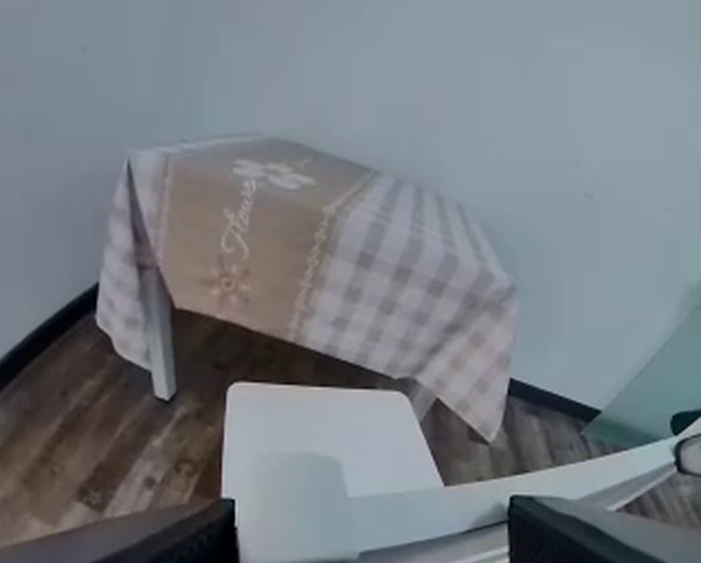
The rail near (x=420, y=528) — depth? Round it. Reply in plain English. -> I'd say 3 inches.
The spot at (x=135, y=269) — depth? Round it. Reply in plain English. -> I'd say 27 inches.
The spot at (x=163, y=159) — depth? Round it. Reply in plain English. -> I'd say 23 inches.
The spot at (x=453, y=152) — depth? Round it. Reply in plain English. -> I'd say 44 inches.
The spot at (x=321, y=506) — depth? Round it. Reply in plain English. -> I'd say 3 inches.
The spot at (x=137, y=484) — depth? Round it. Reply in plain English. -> I'd say 28 inches.
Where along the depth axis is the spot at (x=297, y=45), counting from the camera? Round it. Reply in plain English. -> The depth is 41 inches.
